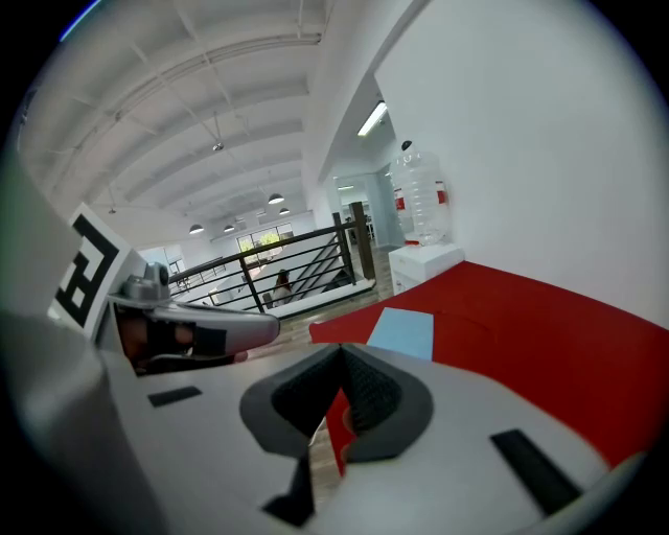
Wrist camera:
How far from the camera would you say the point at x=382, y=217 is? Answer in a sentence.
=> Measured from the camera, the point at x=382, y=217 is 16 ft away.
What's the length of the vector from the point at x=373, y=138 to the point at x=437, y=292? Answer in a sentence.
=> A string stretched from the point at x=373, y=138 to the point at x=437, y=292 would measure 15 ft.
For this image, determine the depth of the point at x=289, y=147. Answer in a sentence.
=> The distance from the camera to the point at x=289, y=147 is 13 ft.
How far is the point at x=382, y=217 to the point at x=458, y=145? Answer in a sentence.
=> As the crow flies, the point at x=382, y=217 to the point at x=458, y=145 is 15 ft.
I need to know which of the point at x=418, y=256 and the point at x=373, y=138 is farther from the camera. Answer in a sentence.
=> In this photo, of the point at x=418, y=256 and the point at x=373, y=138, the more distant one is the point at x=373, y=138.
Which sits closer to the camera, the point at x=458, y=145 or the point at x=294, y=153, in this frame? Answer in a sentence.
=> Comparing how far the point at x=458, y=145 and the point at x=294, y=153 are from the camera, the nearer is the point at x=458, y=145.
